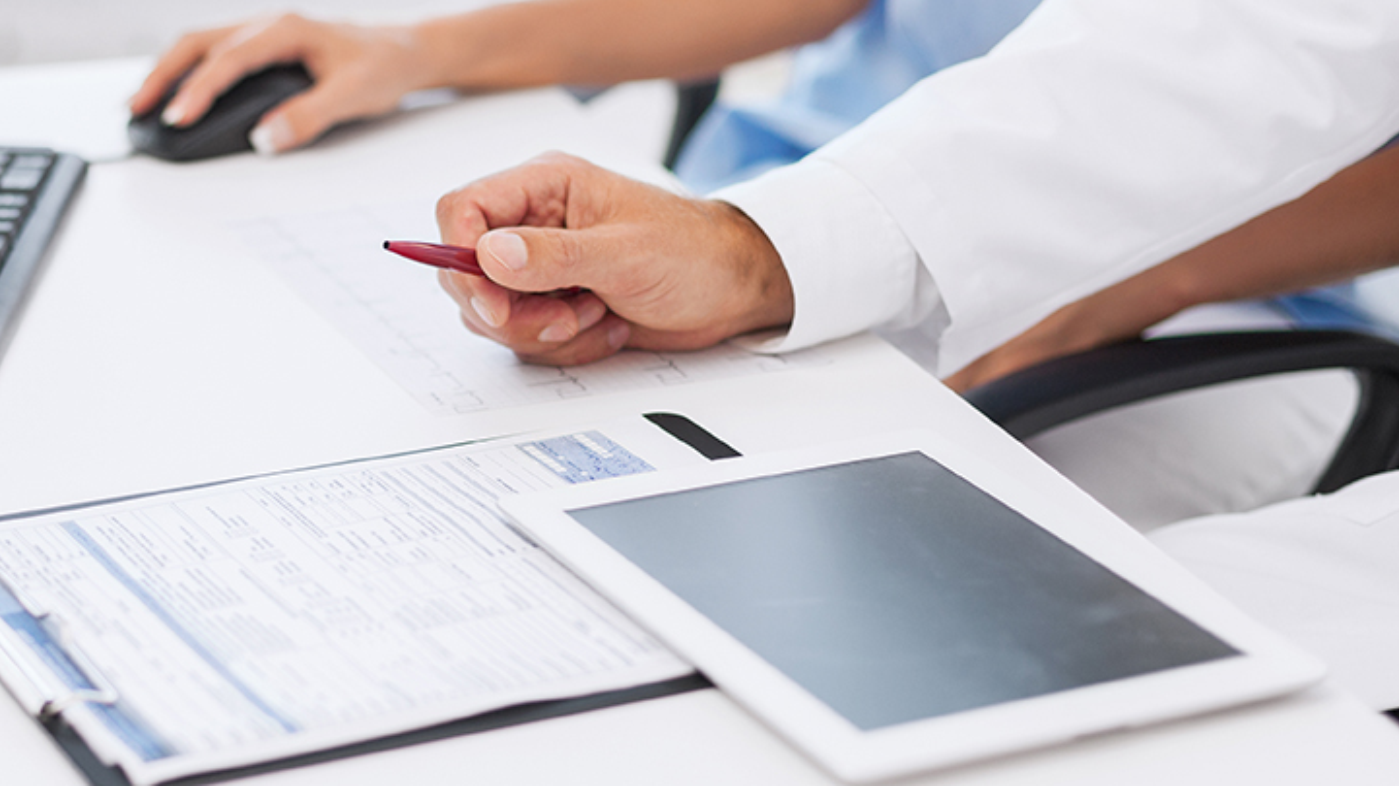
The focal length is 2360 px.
distance camera to the black computer mouse - 1.41 meters
the black computer mouse width - 0.05 meters
